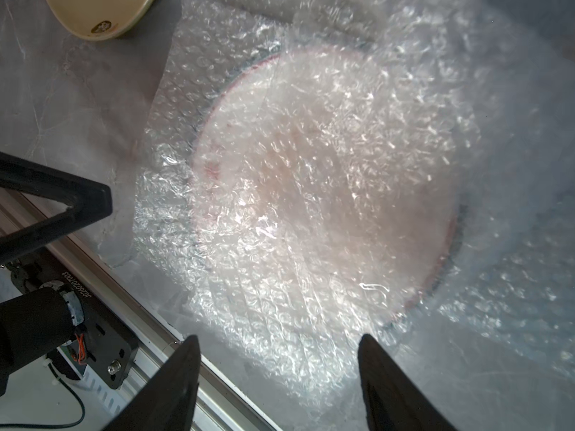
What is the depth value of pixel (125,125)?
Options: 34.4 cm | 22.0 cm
22.0 cm
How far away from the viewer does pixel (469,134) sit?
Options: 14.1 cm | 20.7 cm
14.1 cm
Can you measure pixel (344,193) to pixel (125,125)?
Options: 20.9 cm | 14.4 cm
20.9 cm
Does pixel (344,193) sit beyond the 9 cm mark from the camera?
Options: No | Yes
Yes
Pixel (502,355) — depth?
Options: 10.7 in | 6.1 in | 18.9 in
6.1 in
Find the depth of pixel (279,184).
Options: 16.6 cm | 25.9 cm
16.6 cm
